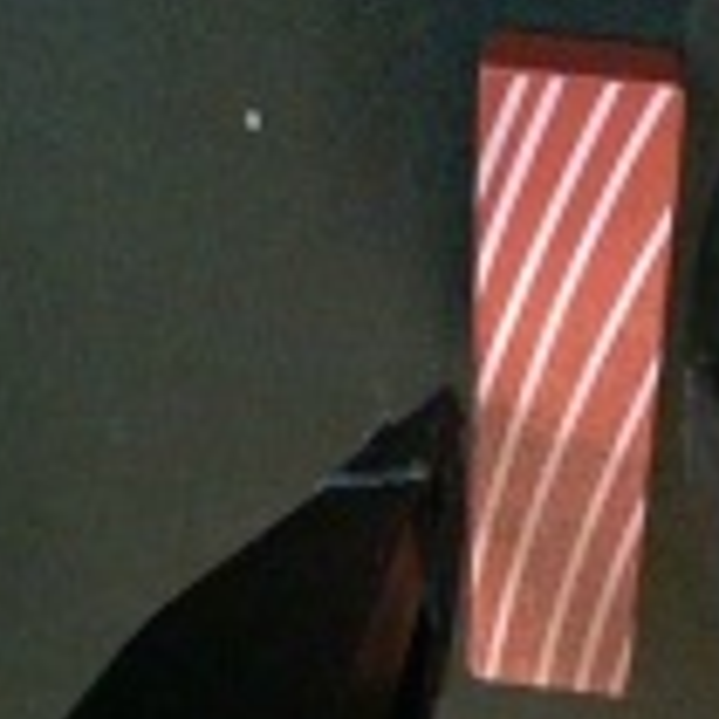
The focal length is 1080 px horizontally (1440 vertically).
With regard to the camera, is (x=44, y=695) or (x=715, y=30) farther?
(x=44, y=695)

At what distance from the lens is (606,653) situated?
14.2cm

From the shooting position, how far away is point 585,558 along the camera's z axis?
13.8 centimetres

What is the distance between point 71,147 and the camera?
5.98 inches

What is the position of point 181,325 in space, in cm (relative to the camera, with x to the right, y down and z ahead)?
(-2.5, -0.4, 15.9)

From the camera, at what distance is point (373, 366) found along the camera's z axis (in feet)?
0.503

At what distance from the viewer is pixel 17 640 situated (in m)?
0.197

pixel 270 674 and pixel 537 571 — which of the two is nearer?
pixel 270 674

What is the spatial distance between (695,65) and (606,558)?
4.8 cm

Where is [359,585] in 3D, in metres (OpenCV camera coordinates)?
(0.000, 0.015, 0.098)

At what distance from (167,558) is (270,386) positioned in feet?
0.111

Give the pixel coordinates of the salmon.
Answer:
(585,256)

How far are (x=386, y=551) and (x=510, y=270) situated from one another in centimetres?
3.5

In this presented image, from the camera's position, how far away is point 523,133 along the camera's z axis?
0.121 meters

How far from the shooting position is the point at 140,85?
0.476ft

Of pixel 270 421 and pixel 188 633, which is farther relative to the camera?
pixel 270 421

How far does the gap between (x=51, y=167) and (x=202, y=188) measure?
0.071ft

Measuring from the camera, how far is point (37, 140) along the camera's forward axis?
153mm
